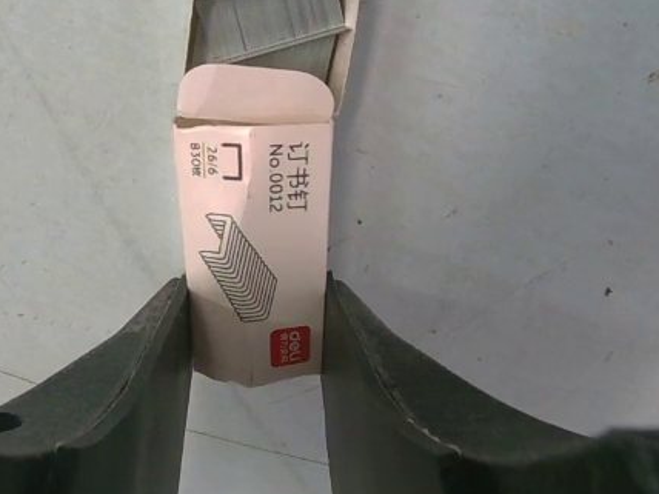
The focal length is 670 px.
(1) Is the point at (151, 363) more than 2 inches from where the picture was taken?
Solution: Yes.
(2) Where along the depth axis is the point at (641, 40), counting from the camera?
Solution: Approximately 145 millimeters.
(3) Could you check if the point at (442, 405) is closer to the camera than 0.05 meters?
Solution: No.
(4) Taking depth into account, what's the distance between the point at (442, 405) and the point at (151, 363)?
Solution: Approximately 40 millimeters.
